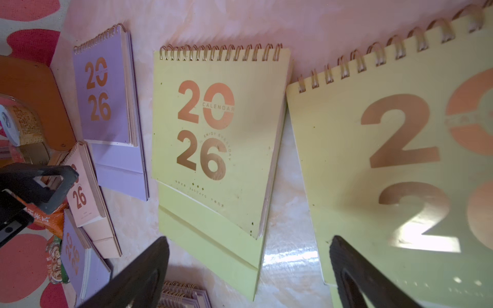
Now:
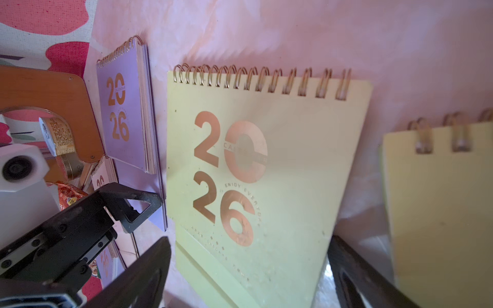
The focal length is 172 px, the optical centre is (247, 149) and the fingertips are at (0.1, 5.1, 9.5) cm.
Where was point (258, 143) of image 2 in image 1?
[228, 97]
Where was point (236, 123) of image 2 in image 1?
[212, 86]
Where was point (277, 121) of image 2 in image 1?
[240, 80]
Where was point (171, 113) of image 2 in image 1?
[157, 86]
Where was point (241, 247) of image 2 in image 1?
[217, 182]
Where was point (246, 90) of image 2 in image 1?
[218, 61]
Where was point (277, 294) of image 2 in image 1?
[243, 205]
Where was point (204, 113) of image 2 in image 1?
[186, 82]
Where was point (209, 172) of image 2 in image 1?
[190, 129]
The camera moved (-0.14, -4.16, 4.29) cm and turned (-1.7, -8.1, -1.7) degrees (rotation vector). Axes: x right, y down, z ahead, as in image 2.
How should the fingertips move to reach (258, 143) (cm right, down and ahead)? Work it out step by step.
Same point in image 1: (228, 97)
Lens distortion: small, but non-square pixels can throw off triangulation
Depth ≈ 10.3 cm
Right of the camera = (x − centre x) × depth / focal length = (258 − 247) × 10.3 / 172 = 0.7 cm
Down from the camera = (y − centre y) × depth / focal length = (143 − 149) × 10.3 / 172 = -0.4 cm
Offset = (right, down, depth) − fingertips = (0.7, -0.4, 10.3) − (0.1, 5.1, 9.5) = (0.6, -5.5, 0.8) cm
Between the fingers? no
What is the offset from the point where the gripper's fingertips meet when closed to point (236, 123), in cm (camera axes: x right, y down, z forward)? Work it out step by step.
Same point in image 1: (212, 86)
Lens distortion: small, but non-square pixels can throw off triangulation
Depth ≈ 11.1 cm
Right of the camera ≈ -0.7 cm
Down from the camera ≈ -1.5 cm
Offset = (right, down, depth) − fingertips = (-0.7, -1.5, 11.1) − (0.1, 5.1, 9.5) = (-0.8, -6.6, 1.6) cm
Between the fingers? no
